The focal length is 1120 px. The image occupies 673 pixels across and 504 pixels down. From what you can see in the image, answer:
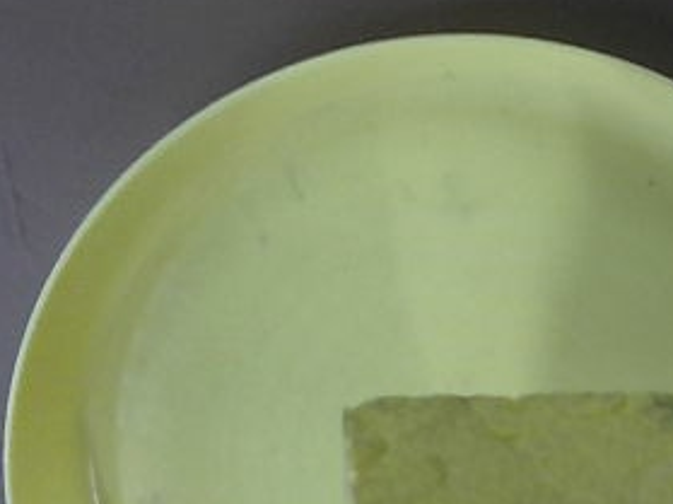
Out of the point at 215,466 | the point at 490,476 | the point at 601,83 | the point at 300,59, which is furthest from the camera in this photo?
the point at 215,466

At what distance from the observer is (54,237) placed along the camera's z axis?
9.46 inches

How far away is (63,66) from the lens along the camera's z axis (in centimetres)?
23.1

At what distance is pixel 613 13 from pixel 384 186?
2.25 inches

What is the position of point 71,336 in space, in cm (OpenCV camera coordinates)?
(-5.2, 1.7, 23.2)

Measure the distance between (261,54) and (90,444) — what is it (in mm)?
89

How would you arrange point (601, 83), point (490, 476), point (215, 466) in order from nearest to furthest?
point (490, 476) → point (601, 83) → point (215, 466)

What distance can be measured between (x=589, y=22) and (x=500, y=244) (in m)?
0.048

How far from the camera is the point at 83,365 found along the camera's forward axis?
0.236m

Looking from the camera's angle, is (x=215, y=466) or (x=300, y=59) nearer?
(x=300, y=59)

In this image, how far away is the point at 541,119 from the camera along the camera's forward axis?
0.213m

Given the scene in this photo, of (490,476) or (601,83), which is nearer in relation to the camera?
(490,476)

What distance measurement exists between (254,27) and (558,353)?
0.298 feet

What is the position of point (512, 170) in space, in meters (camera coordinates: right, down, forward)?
(0.035, -0.016, 0.220)

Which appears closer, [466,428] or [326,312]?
[466,428]

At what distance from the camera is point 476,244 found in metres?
0.226

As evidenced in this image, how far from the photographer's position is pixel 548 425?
0.510 feet

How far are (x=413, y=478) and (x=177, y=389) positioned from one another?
0.100 meters

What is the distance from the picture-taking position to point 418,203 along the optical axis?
0.738ft

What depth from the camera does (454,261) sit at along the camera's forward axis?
227 mm

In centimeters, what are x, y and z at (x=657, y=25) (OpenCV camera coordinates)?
(6.3, -4.5, 21.3)

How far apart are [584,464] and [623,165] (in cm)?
8.3

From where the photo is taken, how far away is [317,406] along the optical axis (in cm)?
23.9
